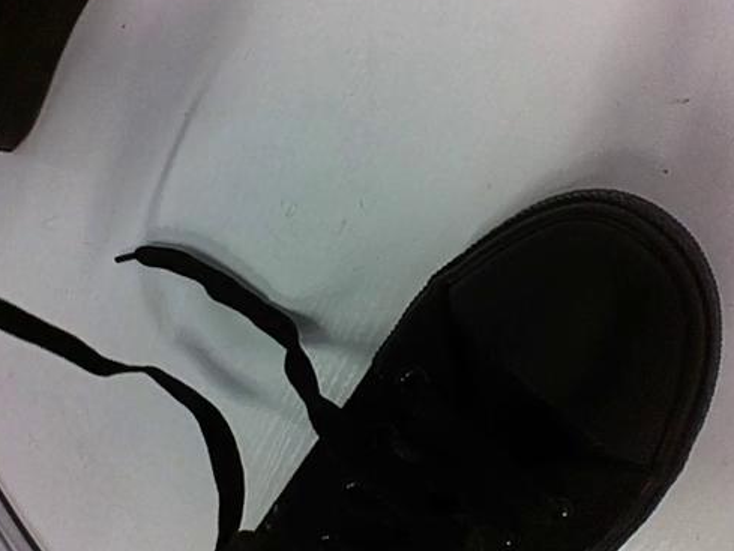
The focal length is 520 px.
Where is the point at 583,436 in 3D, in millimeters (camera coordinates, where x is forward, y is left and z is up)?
(103, -48, -35)

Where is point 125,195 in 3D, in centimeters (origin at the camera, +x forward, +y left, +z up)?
(23.7, 12.0, 4.0)

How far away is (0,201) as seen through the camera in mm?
305

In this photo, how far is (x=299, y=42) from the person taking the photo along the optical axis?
0.644 feet

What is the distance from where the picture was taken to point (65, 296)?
0.256 meters

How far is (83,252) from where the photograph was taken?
0.250m

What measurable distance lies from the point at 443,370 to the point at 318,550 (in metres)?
0.059

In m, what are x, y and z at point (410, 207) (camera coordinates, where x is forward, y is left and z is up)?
(0.172, -0.015, 0.023)

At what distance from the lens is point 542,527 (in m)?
0.108

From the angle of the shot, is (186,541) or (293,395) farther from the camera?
(186,541)

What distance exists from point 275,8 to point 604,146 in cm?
14.9

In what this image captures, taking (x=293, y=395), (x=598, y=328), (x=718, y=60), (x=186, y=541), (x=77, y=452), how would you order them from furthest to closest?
(x=77, y=452), (x=186, y=541), (x=293, y=395), (x=718, y=60), (x=598, y=328)

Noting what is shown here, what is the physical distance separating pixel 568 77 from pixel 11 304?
1.110 feet

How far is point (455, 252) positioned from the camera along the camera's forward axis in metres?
0.164

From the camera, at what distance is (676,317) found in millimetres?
97

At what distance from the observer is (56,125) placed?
276 mm

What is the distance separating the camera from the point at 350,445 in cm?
12.8

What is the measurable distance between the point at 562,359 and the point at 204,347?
5.88 inches

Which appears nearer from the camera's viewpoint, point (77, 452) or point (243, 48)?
point (243, 48)

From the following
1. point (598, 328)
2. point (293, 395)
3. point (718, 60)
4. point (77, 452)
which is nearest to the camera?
point (598, 328)

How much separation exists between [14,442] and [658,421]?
36.5cm

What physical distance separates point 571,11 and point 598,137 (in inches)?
1.85

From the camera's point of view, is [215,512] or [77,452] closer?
[215,512]
